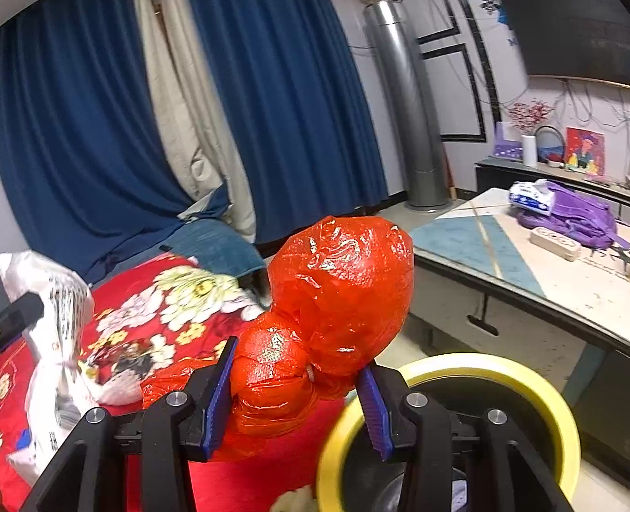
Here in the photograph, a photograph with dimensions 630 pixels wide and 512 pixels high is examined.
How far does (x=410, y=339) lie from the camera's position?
1020 millimetres

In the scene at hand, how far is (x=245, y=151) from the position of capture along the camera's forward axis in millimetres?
1780

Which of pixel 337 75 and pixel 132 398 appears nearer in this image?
pixel 132 398

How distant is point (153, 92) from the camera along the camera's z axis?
4.213 feet

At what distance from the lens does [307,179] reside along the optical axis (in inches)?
78.80

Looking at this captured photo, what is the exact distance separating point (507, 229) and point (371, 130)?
63.98 inches

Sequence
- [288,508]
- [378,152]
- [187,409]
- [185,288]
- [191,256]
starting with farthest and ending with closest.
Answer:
1. [378,152]
2. [191,256]
3. [185,288]
4. [288,508]
5. [187,409]

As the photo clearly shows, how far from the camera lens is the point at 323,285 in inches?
3.33

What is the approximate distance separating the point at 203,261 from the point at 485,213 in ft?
3.393

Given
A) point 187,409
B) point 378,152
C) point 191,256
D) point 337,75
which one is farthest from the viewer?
point 378,152

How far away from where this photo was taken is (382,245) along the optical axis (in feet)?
0.286

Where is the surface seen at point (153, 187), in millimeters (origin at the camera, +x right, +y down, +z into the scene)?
(-1004, -451, 1535)

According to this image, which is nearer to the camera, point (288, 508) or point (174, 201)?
point (288, 508)

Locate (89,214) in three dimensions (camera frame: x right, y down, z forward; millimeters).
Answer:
(-1351, -282, 1300)

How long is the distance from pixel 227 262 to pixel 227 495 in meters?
0.901

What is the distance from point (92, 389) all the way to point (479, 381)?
47.7 centimetres

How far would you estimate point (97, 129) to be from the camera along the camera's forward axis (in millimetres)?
1238

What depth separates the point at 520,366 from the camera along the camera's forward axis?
247 mm

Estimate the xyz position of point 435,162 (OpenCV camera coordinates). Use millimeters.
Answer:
(974, -762, 2059)

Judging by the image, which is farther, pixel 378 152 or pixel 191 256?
pixel 378 152

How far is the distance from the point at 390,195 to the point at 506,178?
3.707 feet

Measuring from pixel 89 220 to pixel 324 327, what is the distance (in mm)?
1829

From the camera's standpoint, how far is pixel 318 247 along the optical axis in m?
0.090
